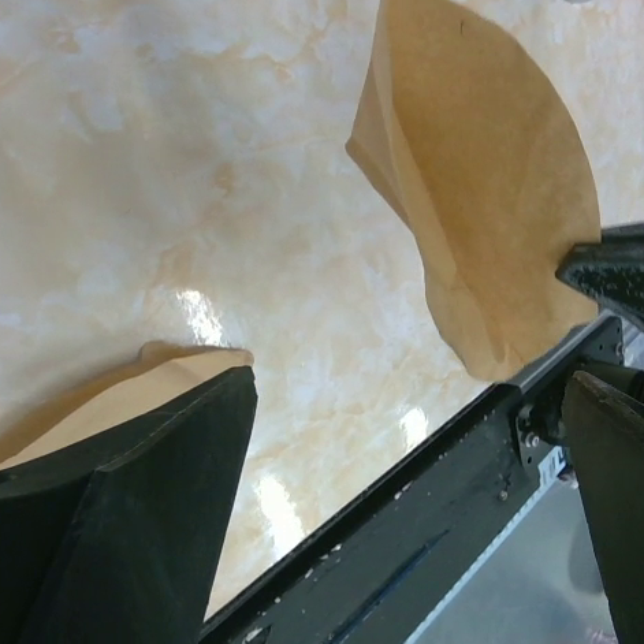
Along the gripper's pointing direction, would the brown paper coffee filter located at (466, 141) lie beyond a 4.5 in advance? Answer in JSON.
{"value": false}
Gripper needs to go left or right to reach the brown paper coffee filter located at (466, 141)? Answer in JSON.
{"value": "right"}
